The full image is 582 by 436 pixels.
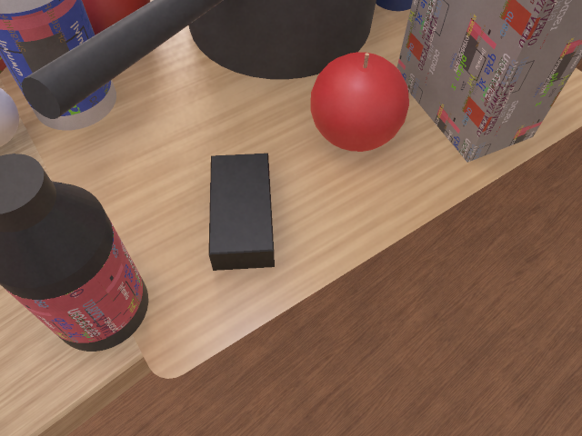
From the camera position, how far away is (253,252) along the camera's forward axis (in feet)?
0.980

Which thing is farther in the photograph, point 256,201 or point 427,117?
point 427,117

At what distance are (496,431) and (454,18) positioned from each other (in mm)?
759

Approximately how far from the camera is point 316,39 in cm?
38.3

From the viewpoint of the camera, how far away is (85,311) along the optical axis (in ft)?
0.802

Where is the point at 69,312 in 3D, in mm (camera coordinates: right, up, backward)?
(-106, -45, -240)

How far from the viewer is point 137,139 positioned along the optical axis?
374 mm

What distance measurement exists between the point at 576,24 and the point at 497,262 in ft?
2.659

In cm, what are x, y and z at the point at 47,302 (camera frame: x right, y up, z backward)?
(-11.1, -3.9, -22.8)

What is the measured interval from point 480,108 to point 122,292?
24.9cm

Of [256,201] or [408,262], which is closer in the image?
[256,201]

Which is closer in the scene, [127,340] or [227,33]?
[127,340]

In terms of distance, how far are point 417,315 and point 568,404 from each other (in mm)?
291

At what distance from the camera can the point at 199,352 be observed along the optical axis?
28.7 centimetres

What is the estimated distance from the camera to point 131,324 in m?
0.285

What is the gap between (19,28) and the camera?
303 mm

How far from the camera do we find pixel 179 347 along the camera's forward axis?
0.289 meters
